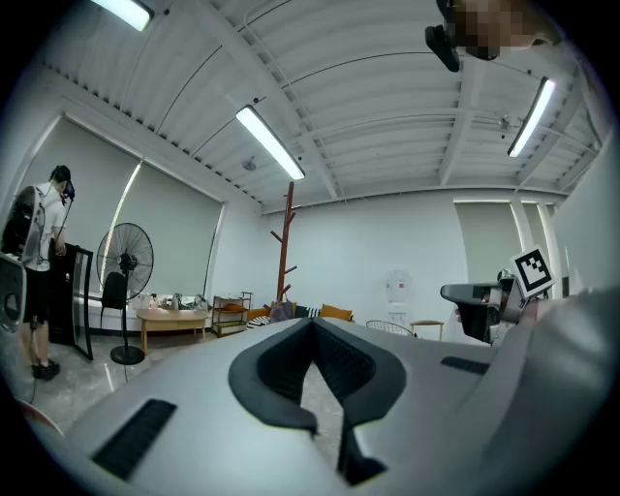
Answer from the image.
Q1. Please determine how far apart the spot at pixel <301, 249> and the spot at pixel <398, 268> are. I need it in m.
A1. 1.769 m.

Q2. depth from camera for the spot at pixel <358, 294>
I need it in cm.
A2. 220.0 cm.

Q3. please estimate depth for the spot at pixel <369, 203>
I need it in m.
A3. 2.519 m.

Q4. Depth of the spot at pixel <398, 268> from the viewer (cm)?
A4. 203.6 cm.

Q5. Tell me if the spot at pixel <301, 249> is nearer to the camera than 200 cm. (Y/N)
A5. N.

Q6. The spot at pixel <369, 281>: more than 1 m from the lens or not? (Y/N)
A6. Y.

